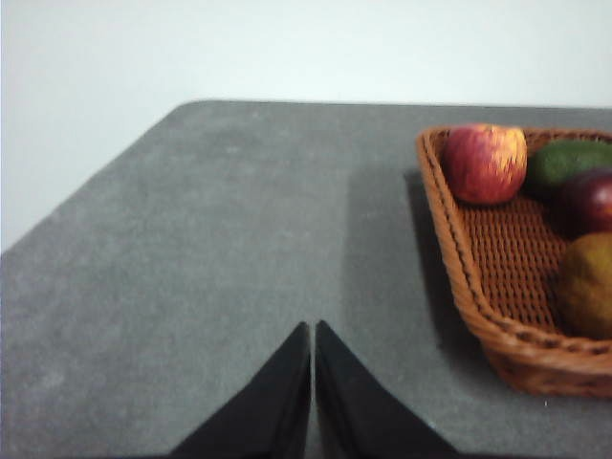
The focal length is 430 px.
what is distance between the surface at (502, 350) and the surface at (102, 202)
(A) 0.761 metres
(B) 0.375 metres
Answer: (B)
Which has the larger depth value, the surface at (13, 251) or the surface at (273, 182)?
(A) the surface at (273, 182)
(B) the surface at (13, 251)
Answer: (A)
Camera-to-surface at (356, 63) range?
(A) 0.676 metres
(B) 0.440 metres
Answer: (A)
Where along the depth axis is the surface at (502, 350), counting from the camera?
(A) 0.198 metres
(B) 0.116 metres
Answer: (A)
